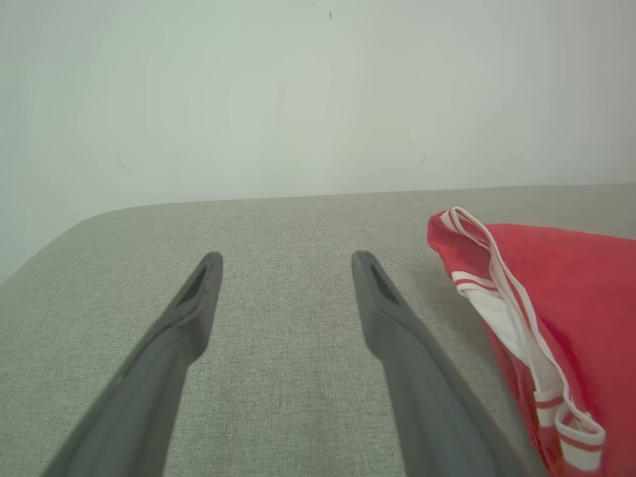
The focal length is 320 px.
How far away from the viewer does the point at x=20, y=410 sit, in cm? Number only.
19
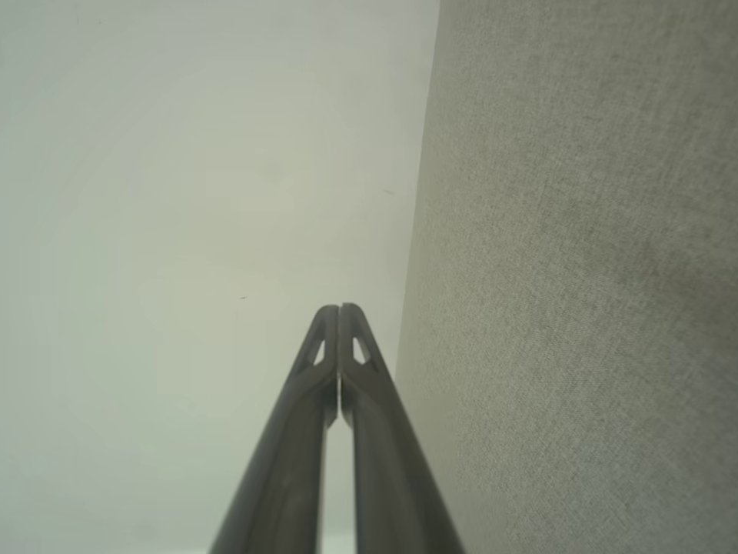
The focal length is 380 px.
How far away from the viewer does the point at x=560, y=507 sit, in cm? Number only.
16
